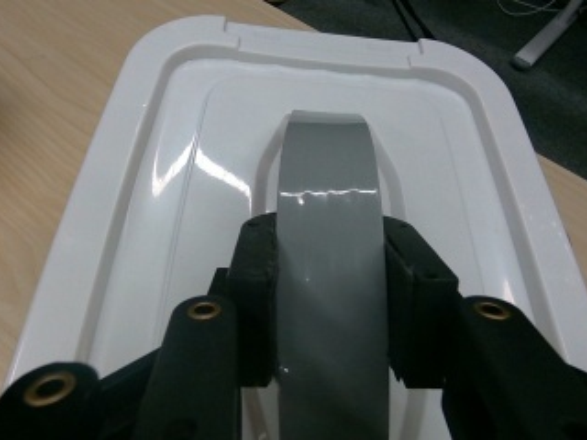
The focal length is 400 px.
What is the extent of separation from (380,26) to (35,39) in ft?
4.57

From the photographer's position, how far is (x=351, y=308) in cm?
8.9

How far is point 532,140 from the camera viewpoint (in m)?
1.27

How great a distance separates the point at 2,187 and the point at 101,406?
11.58 inches

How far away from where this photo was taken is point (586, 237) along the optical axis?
31.6 centimetres

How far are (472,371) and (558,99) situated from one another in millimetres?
1645

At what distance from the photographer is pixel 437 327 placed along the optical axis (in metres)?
0.08

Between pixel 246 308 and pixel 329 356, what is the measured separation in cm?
2.4

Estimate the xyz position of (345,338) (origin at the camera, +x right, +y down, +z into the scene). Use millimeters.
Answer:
(12, 26, 88)

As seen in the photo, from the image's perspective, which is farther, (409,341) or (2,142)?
(2,142)

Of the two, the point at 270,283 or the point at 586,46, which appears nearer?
the point at 270,283

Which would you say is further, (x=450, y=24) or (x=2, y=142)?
(x=450, y=24)

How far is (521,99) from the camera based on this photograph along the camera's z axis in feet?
4.46

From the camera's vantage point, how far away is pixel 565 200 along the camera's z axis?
333 millimetres

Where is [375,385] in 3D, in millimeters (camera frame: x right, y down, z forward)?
(18, 36, 87)

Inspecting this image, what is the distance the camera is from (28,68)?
348mm

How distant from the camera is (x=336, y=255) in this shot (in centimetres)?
9.2

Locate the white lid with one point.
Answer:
(178, 165)
